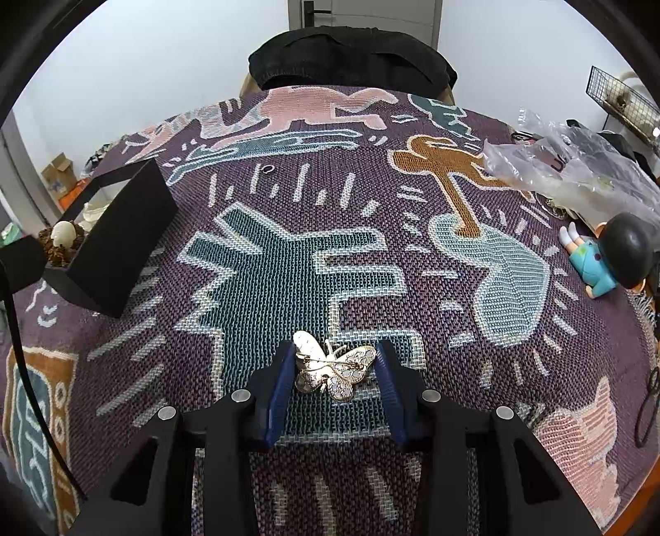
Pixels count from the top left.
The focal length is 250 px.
Is the spot at (257,116) or the spot at (255,475) the nearer one? Use a full sentence.
Answer:
Depth-wise, of the spot at (257,116) and the spot at (255,475), the nearer is the spot at (255,475).
Estimate how far from the lens the spot at (366,414) is. Use a full sentence.
Answer:
As far as I can tell, the spot at (366,414) is 10.8 cm from the camera.
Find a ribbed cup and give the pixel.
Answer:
I can't tell, because I don't see any ribbed cup.
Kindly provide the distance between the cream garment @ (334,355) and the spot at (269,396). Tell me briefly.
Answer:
This photo doesn't show any cream garment.
Find a butterfly brooch and give the pixel.
Answer:
(333,370)
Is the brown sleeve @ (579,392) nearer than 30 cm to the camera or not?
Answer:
I'd need a view that shows the brown sleeve, and this one doesn't.
Distance from camera to the woven cloth @ (288,264): does it exceed 8 cm?
Answer:
yes
